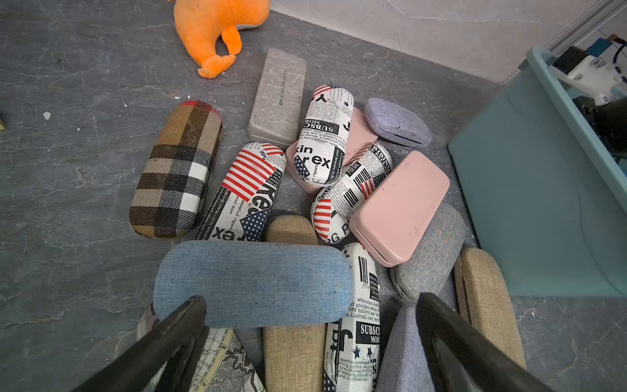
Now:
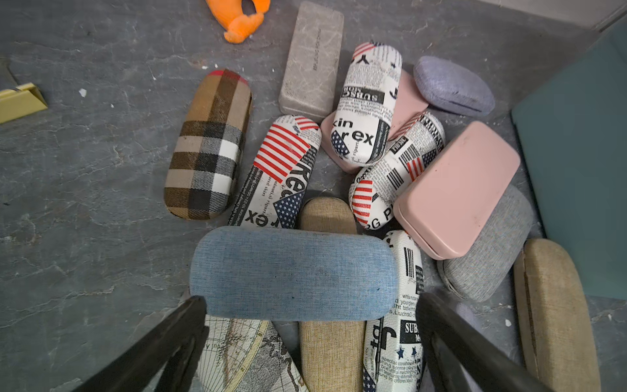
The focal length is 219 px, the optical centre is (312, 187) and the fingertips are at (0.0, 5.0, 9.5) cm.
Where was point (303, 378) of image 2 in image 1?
[267, 389]
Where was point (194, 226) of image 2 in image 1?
[159, 246]
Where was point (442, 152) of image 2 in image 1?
[388, 175]
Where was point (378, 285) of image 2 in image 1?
[334, 288]
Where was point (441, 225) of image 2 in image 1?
[388, 235]
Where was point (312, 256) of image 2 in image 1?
[274, 264]
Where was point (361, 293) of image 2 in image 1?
[319, 297]
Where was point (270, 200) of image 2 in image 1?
[237, 217]
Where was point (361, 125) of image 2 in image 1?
[320, 151]
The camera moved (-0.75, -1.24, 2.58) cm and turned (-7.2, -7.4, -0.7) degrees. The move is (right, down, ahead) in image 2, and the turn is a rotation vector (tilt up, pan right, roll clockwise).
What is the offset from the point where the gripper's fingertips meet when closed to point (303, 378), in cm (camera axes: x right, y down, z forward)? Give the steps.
In image 1: (267, 389)
Lens distortion: small
Corrected for the turn = (267, 389) rotated by (7.2, 7.4, 0.7) degrees = (297, 340)
Parallax in y = 340 - 378 = -38 px
Pixels from centre = 340 - 187 = 153 px
Depth = (focal length * move down - pixels from centre * move ahead) / parallax = (219 * (-1.24) - 153 * 2.58) / (-38) = (-271.56 - 394.74) / (-38) = -666.3 / (-38) = 17.5 cm
Right of the camera ~ -0.7 cm
Down from the camera ~ 14.3 cm
From the fingertips = (right, down, depth) - fingertips = (-0.7, 14.3, 17.5) - (0.0, 5.0, 9.5) = (-0.7, 9.3, 8.0) cm
Between the fingers? no
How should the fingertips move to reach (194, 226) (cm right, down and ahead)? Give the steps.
In image 1: (159, 246)
Lens distortion: small, but non-square pixels can throw off triangulation
Depth by eye ~ 22.3 cm
Right of the camera ~ -12.0 cm
Down from the camera ~ 3.8 cm
From the fingertips = (right, down, depth) - fingertips = (-12.0, 3.8, 22.3) - (0.0, 5.0, 9.5) = (-12.0, -1.2, 12.8) cm
Between the fingers? no
